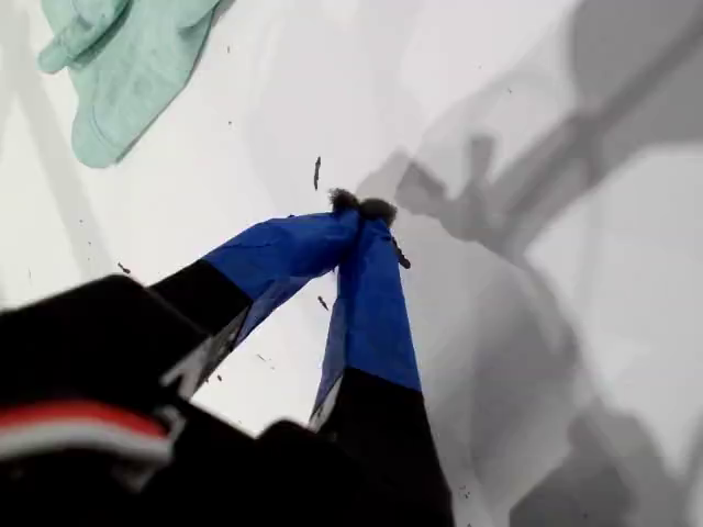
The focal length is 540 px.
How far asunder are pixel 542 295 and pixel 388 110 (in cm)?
8.1

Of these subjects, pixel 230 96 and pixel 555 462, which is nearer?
pixel 555 462

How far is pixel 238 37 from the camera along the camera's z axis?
22.1 cm

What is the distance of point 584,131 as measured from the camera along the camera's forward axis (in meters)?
0.154

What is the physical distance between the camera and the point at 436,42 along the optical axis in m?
0.174

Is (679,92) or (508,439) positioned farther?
(508,439)

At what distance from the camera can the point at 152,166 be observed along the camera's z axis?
266mm

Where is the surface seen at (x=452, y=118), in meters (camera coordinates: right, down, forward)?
(0.034, -0.047, 0.176)

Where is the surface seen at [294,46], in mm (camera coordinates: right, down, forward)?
(-20, -83, 206)

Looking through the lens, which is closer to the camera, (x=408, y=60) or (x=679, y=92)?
(x=679, y=92)

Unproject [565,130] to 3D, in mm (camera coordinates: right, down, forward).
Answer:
(63, -39, 157)

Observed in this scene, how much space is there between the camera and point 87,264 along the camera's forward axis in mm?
316

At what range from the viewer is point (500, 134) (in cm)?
16.8

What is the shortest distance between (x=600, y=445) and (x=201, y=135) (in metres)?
0.198

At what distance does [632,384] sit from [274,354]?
14.2 centimetres

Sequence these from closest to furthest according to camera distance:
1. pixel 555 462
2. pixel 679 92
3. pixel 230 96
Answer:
pixel 679 92 < pixel 555 462 < pixel 230 96

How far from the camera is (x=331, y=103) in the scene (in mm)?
201

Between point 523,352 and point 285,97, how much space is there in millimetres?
131

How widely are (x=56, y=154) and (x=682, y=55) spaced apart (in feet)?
1.012

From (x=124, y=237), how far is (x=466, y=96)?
201mm

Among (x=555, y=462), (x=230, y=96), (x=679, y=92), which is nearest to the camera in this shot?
(x=679, y=92)

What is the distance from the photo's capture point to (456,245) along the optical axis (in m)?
0.182

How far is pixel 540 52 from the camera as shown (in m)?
0.157
